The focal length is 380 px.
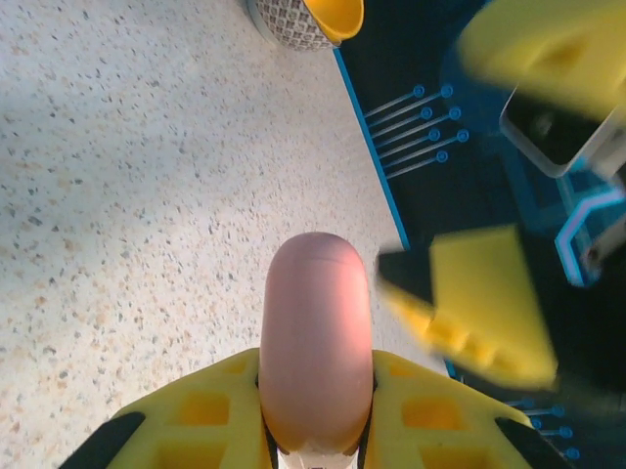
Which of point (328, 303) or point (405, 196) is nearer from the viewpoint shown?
point (328, 303)

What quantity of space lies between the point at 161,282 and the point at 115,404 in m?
0.06

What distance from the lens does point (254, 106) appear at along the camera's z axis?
0.33 metres

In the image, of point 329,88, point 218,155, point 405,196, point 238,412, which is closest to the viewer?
point 238,412

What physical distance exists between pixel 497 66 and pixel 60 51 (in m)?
0.20

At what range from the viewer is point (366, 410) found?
64 millimetres

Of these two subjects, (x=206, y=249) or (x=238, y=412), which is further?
(x=206, y=249)

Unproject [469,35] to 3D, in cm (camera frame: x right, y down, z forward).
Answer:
(2.9, -3.7, 7.0)

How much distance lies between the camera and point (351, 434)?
0.06 m

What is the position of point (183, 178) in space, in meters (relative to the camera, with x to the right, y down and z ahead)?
(-0.079, -0.034, 0.231)

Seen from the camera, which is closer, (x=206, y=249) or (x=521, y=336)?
(x=521, y=336)

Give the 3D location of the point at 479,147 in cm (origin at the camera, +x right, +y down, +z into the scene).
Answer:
(25.5, -13.3, 58.0)

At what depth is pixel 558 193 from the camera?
21.54 inches

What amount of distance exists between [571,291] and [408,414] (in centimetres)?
10.1

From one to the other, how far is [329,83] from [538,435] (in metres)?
0.52

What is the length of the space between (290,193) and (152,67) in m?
0.15

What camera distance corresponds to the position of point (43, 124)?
167mm

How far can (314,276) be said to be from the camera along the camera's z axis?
69 mm

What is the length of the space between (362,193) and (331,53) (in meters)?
0.23

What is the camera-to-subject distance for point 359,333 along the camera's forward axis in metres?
0.07

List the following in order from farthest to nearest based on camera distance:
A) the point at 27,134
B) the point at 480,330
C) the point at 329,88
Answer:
the point at 329,88 → the point at 27,134 → the point at 480,330

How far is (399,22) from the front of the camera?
0.60 meters

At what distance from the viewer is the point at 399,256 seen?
13.3 cm
